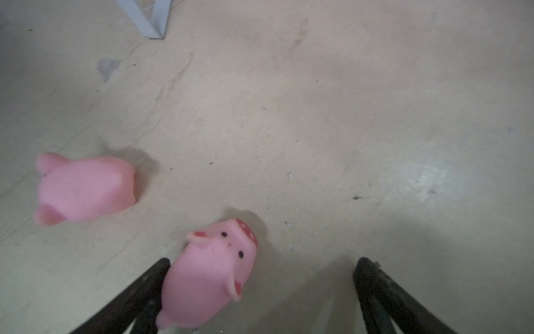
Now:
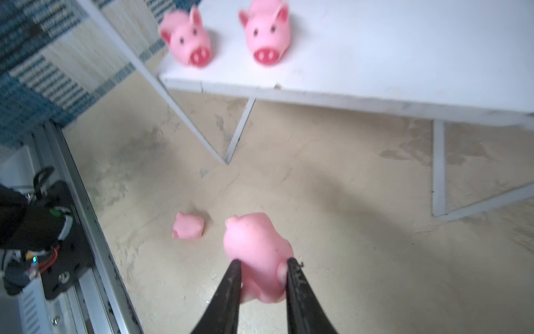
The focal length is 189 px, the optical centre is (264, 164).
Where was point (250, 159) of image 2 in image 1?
[212, 19]
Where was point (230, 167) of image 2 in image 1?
[169, 42]
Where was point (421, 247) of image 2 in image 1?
out of view
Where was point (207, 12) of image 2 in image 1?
out of view
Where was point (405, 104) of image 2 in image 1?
out of view
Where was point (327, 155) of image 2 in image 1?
out of view
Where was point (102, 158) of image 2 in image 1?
out of view
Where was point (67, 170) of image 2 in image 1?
out of view
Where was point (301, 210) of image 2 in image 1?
[349, 95]
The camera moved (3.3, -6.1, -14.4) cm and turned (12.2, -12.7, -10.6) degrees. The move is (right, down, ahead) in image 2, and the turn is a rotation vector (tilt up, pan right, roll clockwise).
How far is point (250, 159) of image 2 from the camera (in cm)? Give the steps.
In image 1: (212, 19)
Lens distortion: small, but non-square pixels can throw off triangulation
Depth by eye ~ 30.0 cm
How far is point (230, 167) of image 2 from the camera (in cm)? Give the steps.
In image 1: (169, 42)
Lens distortion: small, but non-square pixels can throw off triangulation
Depth by eye ~ 30.2 cm
